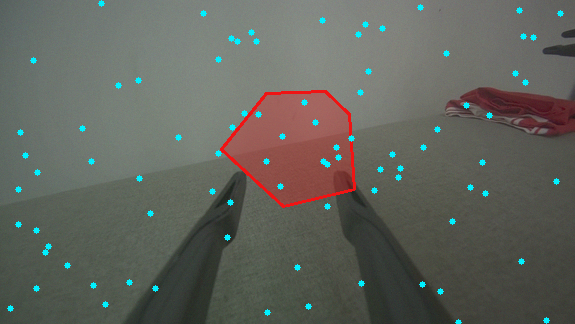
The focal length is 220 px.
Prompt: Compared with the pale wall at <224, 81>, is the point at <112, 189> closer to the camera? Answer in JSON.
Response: {"estimate": true}

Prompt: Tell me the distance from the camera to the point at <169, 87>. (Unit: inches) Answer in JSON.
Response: {"estimate_in": 14.8}

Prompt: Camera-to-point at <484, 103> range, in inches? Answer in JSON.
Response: {"estimate_in": 13.4}

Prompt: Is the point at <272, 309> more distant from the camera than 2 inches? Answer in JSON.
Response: {"estimate": true}

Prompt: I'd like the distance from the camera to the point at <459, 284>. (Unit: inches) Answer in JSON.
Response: {"estimate_in": 4.2}

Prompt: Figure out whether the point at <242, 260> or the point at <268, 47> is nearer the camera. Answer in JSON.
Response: {"estimate": "point at <242, 260>"}

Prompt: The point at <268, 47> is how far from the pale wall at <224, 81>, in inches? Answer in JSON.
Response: {"estimate_in": 4.1}

